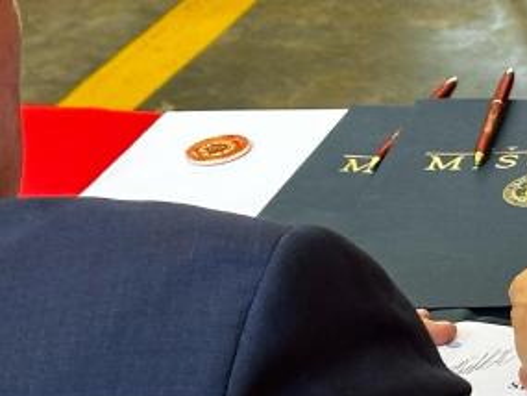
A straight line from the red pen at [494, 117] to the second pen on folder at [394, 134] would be 0.3 feet long.
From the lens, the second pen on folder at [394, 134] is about 5.6 feet away.
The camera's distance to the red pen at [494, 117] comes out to 5.5 feet.
